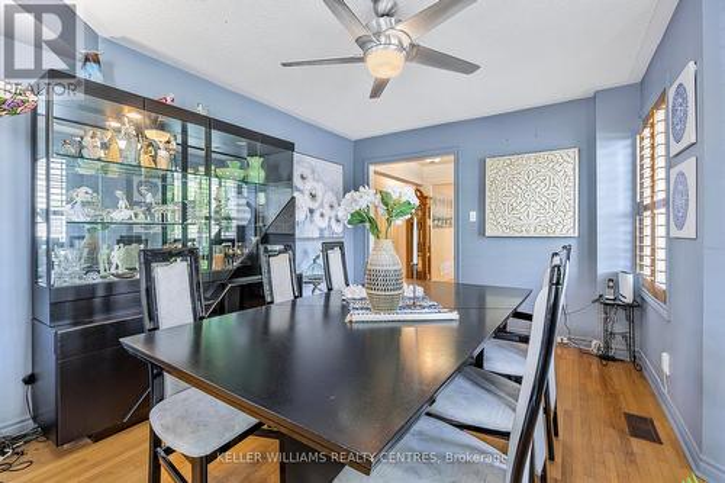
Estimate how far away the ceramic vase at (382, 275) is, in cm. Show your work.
Endpoints: (384, 238), (384, 312)
True size ≈ 35.0 cm
Apparent size = 312 - 238 = 74 px
Focal length ≈ 340 px
Depth = focal length · true size / apparent size = 340 · 35.0 / 74 = 160.8 cm
